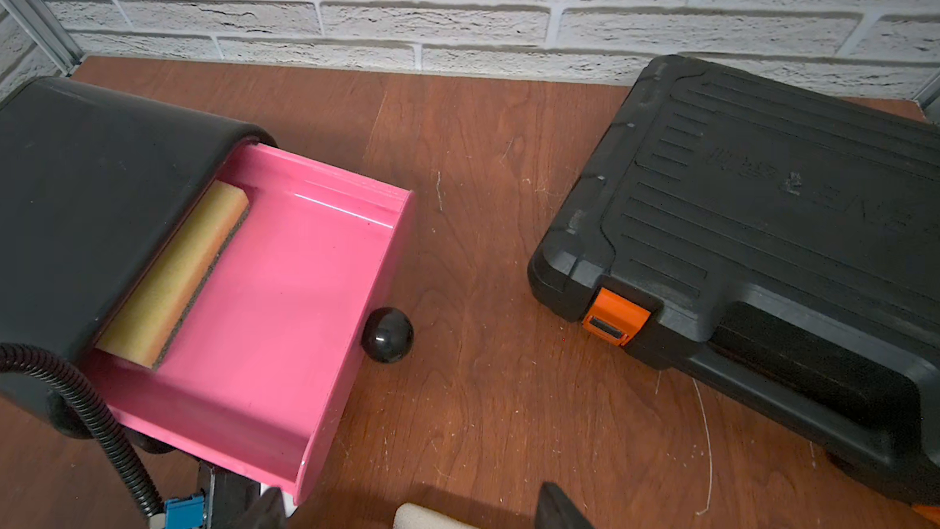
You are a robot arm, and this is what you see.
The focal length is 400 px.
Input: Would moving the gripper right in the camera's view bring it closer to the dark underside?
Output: no
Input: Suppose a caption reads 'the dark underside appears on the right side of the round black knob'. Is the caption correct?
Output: no
